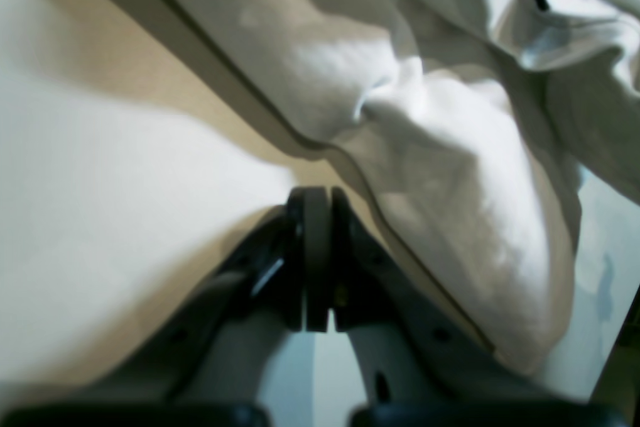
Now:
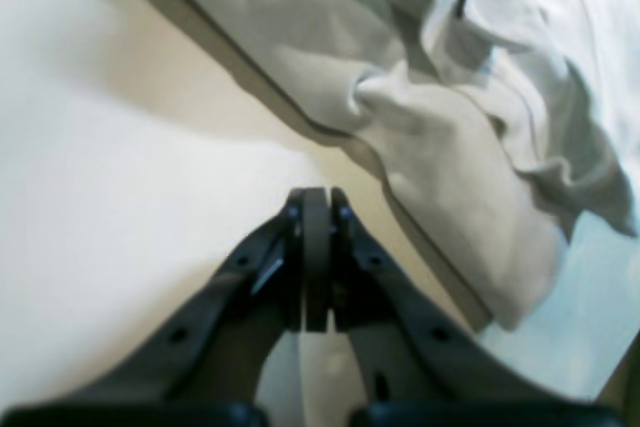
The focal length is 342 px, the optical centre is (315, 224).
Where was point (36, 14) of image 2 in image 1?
out of view
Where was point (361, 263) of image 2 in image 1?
on the gripper
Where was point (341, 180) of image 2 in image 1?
hidden
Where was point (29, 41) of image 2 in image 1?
out of view
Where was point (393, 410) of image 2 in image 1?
on the gripper
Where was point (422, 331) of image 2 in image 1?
on the gripper
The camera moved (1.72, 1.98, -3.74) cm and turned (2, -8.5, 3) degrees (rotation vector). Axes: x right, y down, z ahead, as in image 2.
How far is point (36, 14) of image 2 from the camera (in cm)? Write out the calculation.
Same point in image 1: out of view, so can't triangulate
Depth by eye: about 12.1 cm
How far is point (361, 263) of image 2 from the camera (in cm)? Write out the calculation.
Same point in image 1: it moves with the camera, so can't triangulate
Depth by eye: about 8.3 cm
